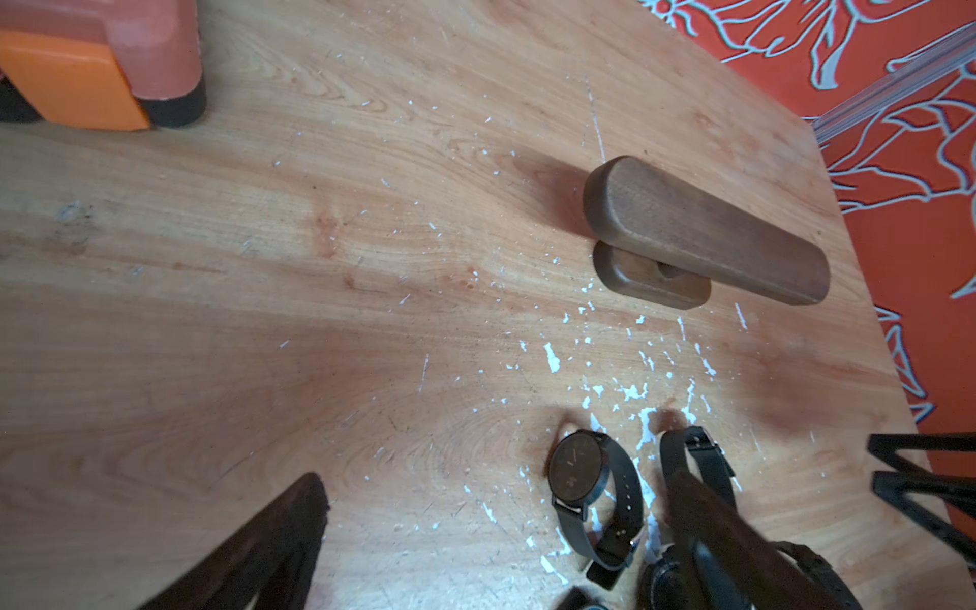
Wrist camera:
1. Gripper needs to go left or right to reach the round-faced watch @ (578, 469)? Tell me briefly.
Right.
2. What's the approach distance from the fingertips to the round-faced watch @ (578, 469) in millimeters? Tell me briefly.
72 mm from the fingertips.
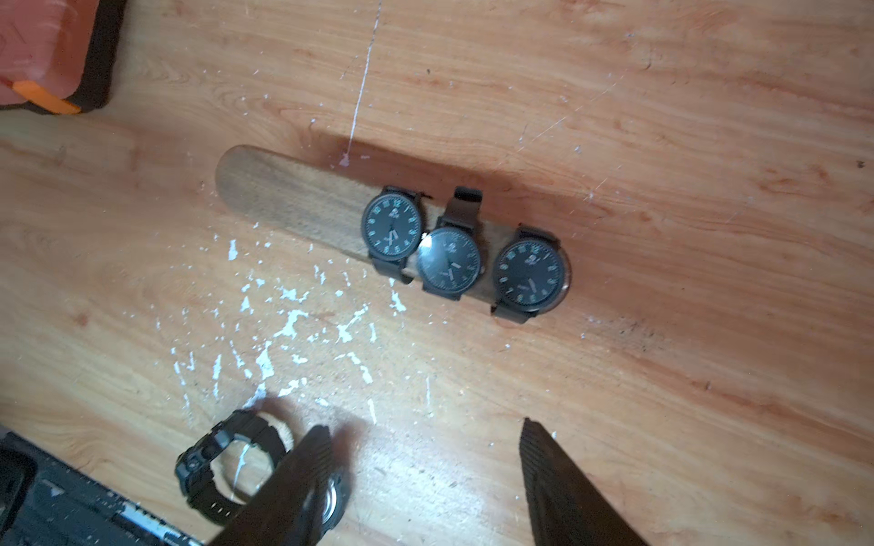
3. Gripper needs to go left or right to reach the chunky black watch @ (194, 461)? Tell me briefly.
Left.
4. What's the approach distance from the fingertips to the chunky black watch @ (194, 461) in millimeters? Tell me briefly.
78 mm from the fingertips.
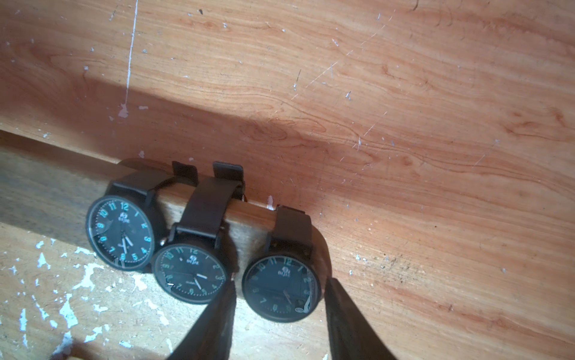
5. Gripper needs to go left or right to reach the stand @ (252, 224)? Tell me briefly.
Left.
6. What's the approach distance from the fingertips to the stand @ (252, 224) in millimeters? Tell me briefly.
22 mm from the fingertips.
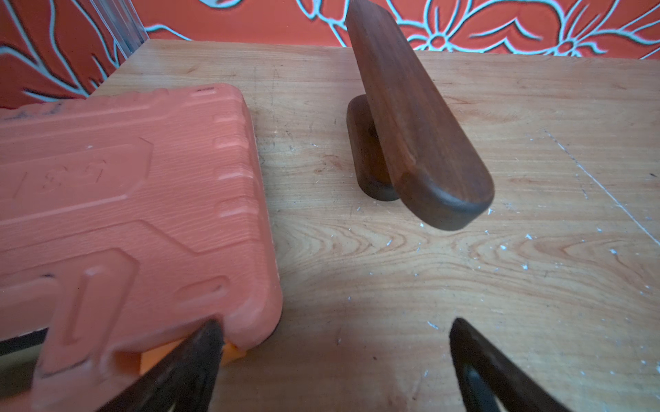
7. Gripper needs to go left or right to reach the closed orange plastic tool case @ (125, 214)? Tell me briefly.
Left.
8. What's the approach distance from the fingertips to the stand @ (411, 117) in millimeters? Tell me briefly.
67 mm from the fingertips.
